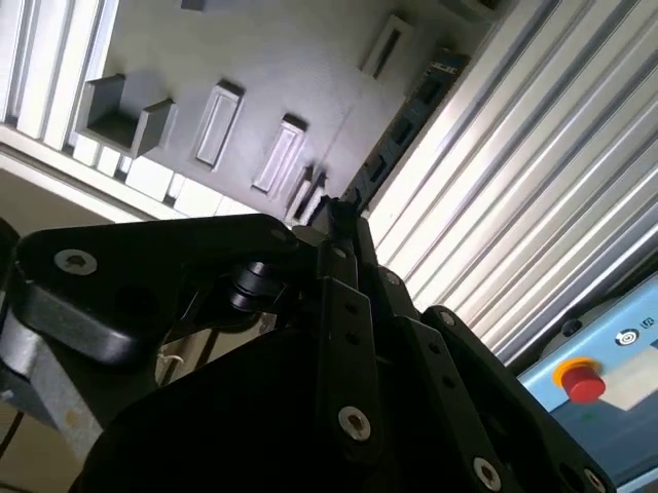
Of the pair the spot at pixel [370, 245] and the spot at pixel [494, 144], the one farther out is the spot at pixel [494, 144].
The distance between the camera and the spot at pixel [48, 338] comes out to 66 millimetres.
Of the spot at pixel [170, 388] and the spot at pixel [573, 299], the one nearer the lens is the spot at pixel [170, 388].
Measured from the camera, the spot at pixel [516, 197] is 307 millimetres away.
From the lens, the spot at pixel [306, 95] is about 268 millimetres away.
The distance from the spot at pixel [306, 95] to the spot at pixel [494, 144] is 136 millimetres.
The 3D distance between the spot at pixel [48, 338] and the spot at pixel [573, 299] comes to 386 millimetres.
